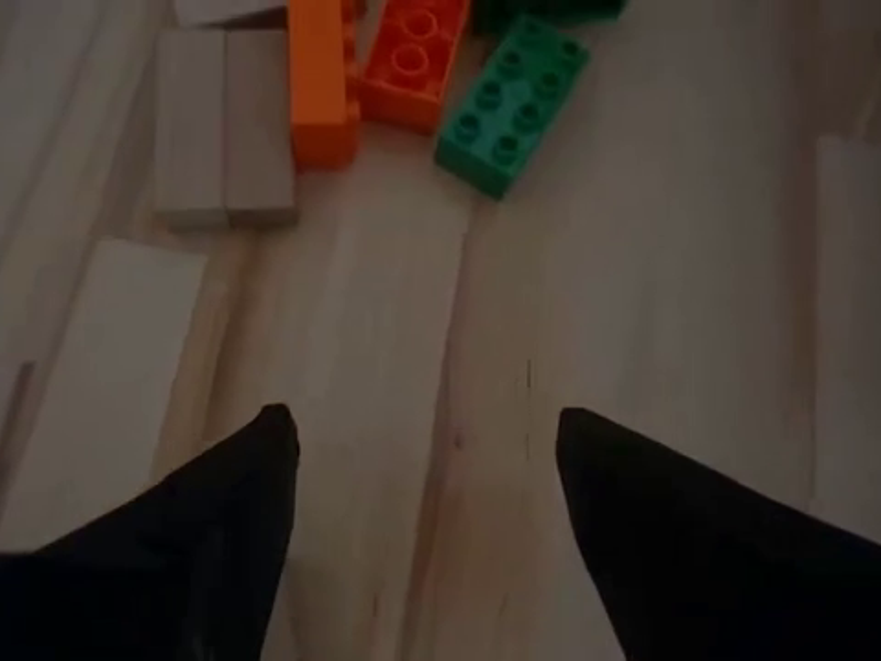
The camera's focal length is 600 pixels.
Query: Is the gripper to the right or left of the green brick at 490,136 in the image?
Result: left
Query: Considering only vertical motion in the image, which direction moves the gripper away from the plain tan wooden block at 191,48?
Result: down
Query: Horizontal position check: is the plain tan wooden block at 191,48 right or left of the green brick at 490,136 in the image?
Result: left
Query: Does the orange brick at 323,33 lie to the right of the gripper in the frame?
Result: no
